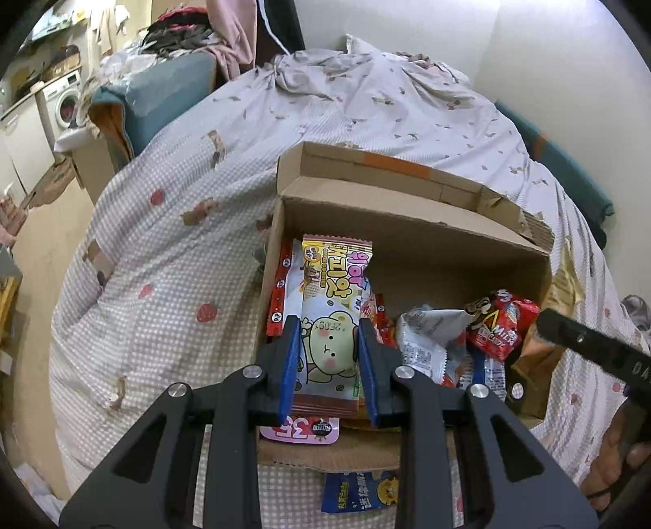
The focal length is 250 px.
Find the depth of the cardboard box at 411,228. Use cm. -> 18.6
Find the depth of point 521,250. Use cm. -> 19.1
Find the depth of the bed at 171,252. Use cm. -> 27.3
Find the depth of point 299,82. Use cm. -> 70.3
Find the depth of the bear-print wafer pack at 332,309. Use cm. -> 11.3
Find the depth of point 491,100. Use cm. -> 108.5
